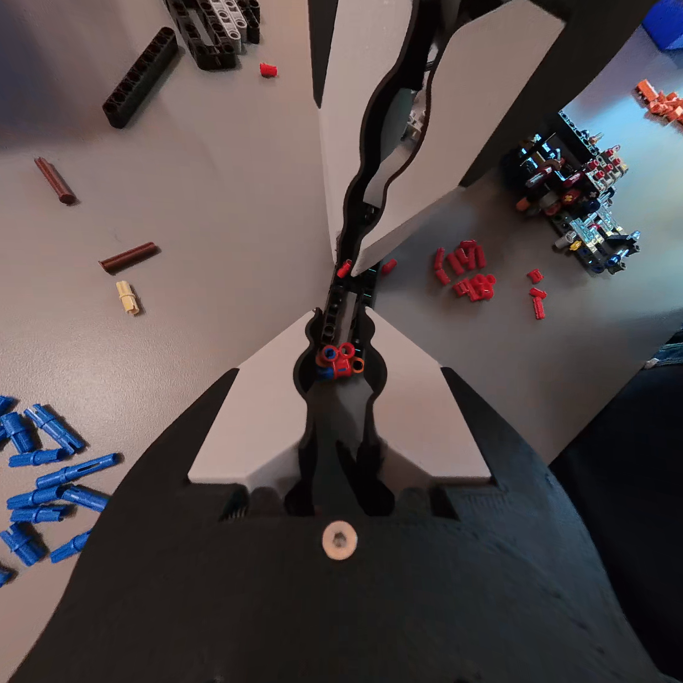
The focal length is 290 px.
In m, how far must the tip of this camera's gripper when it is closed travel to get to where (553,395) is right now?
0.150

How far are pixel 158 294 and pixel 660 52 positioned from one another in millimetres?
634

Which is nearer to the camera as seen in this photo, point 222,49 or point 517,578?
point 517,578

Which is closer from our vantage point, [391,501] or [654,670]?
[654,670]

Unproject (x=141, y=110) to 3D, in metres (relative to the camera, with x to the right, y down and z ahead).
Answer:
(-0.108, -0.125, 0.155)

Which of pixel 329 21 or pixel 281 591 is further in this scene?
pixel 329 21

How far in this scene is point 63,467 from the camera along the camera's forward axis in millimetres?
109

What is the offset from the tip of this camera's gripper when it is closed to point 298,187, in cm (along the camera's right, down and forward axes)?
(-2.6, -7.6, 1.9)

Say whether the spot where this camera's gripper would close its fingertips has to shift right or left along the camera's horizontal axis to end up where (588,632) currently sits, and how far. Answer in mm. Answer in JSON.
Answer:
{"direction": "right", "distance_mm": 35}

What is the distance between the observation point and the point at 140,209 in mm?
143

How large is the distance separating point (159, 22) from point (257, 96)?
68 millimetres

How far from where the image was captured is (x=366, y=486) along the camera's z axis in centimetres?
14.0

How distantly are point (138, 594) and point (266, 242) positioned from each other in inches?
5.79

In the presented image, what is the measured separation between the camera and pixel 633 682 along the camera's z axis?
0.126 ft

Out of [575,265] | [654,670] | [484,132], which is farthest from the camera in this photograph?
[575,265]

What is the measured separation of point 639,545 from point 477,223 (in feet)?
0.652

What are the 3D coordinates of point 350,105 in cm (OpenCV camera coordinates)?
(0.3, -8.3, 10.1)

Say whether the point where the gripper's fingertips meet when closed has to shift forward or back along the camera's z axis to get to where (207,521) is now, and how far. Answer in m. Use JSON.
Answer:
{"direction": "back", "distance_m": 0.096}

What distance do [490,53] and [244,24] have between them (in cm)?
18.6

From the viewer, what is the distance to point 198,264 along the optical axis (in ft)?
0.473

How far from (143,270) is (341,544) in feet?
0.475

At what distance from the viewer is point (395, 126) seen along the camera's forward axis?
0.127 metres

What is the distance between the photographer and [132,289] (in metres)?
0.133

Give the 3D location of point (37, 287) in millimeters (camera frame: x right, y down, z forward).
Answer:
(-131, -23, 123)

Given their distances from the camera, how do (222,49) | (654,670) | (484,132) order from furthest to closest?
(222,49), (484,132), (654,670)

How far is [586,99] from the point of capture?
28.4cm

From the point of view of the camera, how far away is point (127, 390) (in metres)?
0.123
